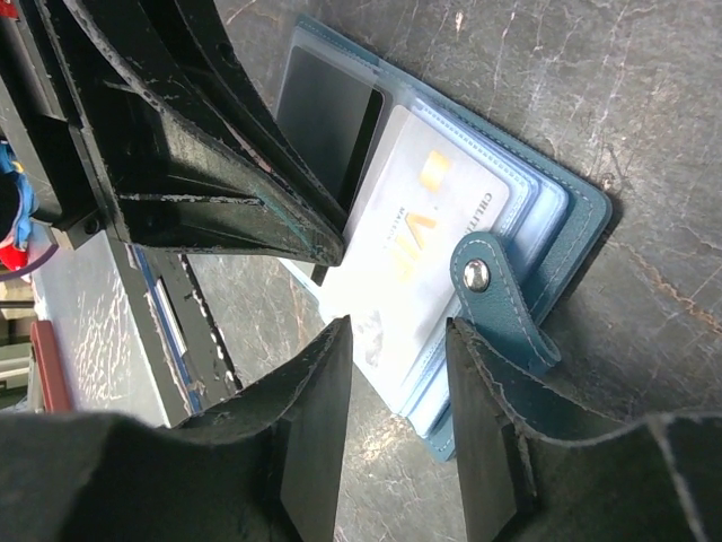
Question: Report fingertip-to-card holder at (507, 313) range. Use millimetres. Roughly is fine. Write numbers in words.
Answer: thirty-five millimetres

